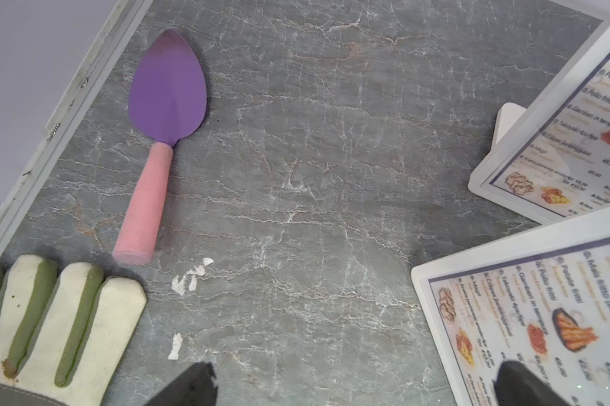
Q: Which direction in the image, down or up, should the purple trowel be moved toward the pink handle?
A) up
B) down
A: B
Q: Which direction must the purple trowel be moved, horizontally, to be centred in the photograph?
A) left
B) right
A: B
